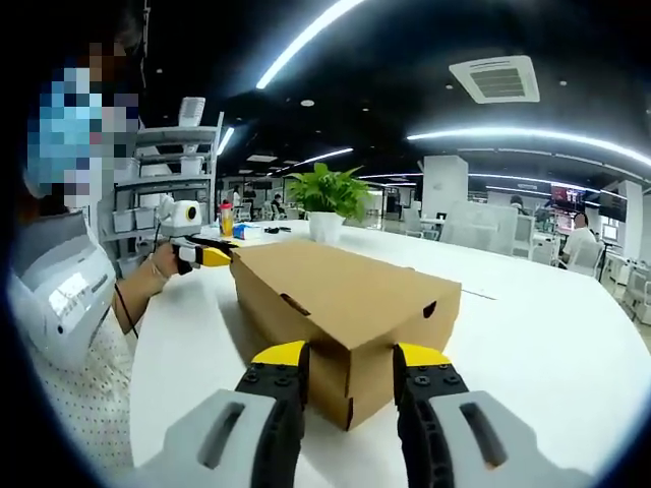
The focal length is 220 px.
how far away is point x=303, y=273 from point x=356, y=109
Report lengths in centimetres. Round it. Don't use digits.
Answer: three hundred seventy-two centimetres
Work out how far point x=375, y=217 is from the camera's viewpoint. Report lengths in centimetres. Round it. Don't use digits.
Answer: five hundred thirty-six centimetres
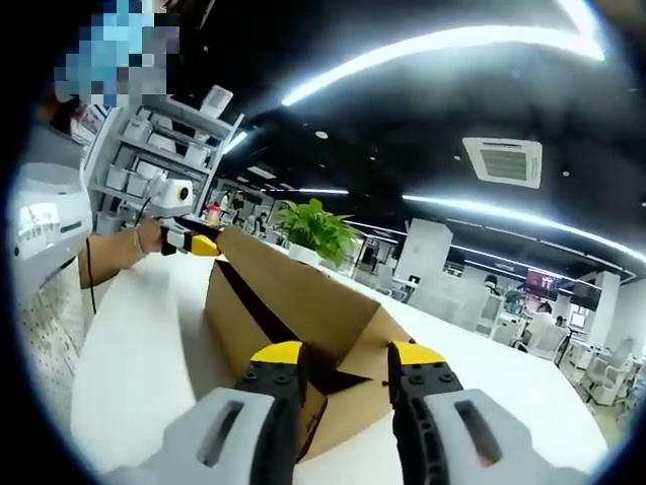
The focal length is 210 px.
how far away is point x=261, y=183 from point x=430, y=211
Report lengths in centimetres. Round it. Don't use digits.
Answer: four hundred forty-four centimetres
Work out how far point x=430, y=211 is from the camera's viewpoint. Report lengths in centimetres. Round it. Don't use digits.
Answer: four hundred sixty-two centimetres
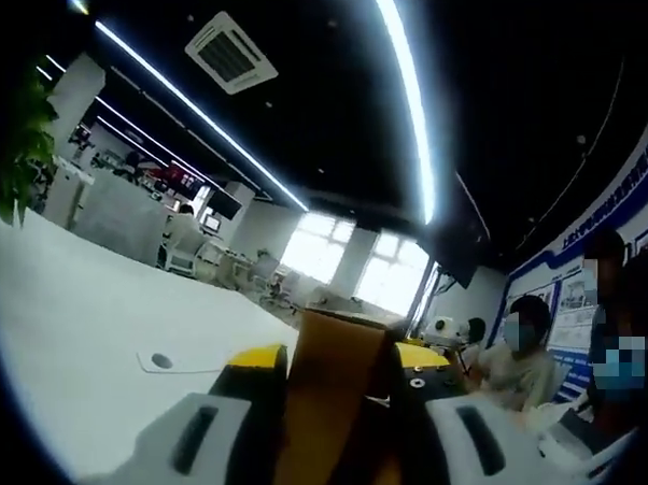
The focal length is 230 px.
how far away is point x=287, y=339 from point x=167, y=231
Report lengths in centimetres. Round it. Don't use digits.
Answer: two hundred eighteen centimetres
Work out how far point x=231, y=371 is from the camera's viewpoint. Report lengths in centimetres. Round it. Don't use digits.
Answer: eight centimetres
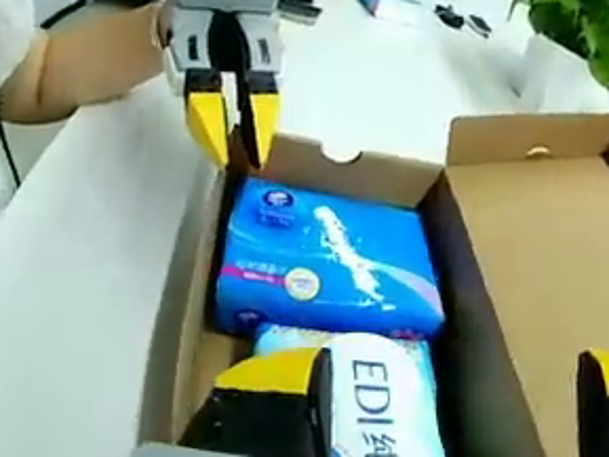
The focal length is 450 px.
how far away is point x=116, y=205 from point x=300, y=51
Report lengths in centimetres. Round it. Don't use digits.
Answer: thirty-eight centimetres
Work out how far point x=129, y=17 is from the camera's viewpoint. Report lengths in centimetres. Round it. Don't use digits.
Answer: thirty-eight centimetres
